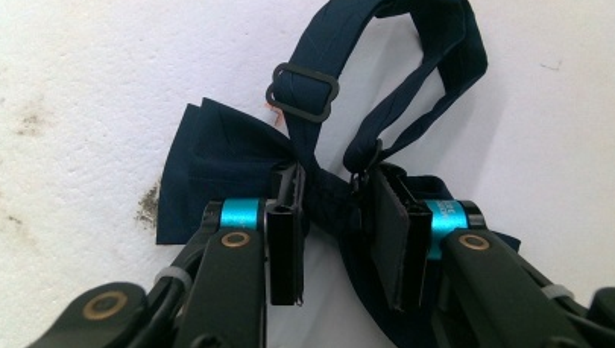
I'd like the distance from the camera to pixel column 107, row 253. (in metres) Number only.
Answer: 0.13
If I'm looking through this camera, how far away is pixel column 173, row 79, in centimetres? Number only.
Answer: 14
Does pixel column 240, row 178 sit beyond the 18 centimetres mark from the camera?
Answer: no
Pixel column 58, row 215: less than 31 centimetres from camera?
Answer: yes
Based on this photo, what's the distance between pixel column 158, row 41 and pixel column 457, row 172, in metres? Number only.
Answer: 0.13
